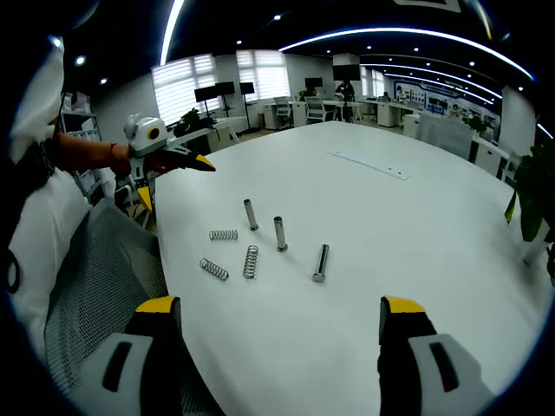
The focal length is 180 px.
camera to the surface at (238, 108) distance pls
420.6 cm

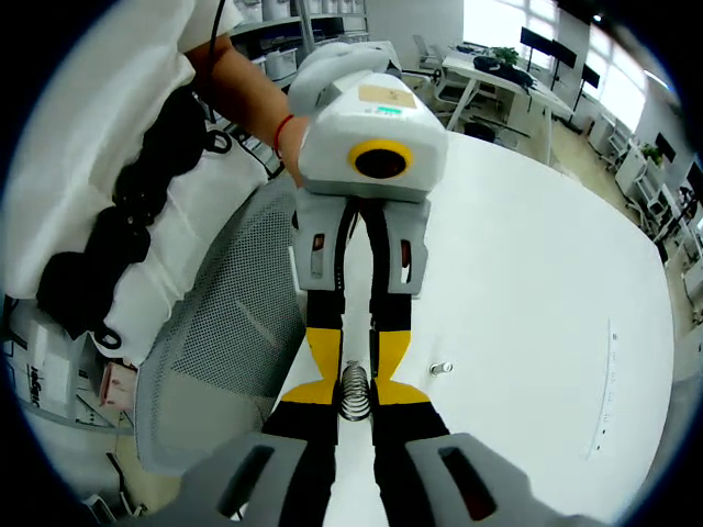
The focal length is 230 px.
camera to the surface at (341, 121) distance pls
7.6 cm

